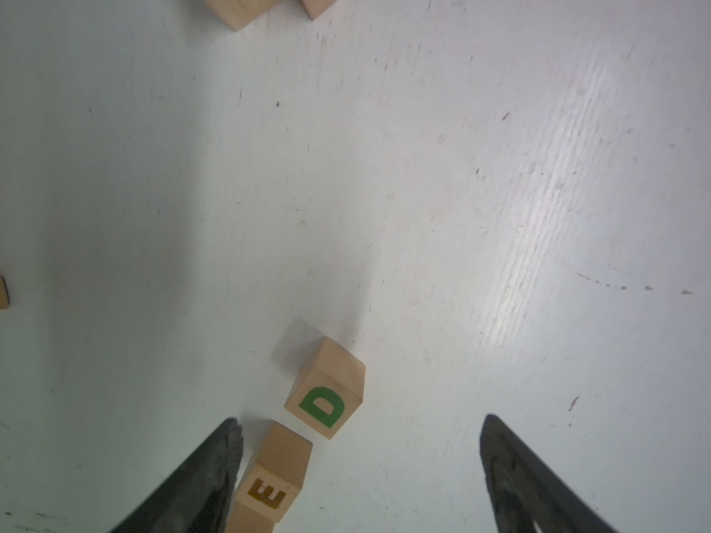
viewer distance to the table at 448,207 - 148 mm.
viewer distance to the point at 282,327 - 174 mm.
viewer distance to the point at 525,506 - 71 mm.
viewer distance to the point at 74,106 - 152 mm.
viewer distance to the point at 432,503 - 197 mm.
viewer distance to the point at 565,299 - 155 mm.
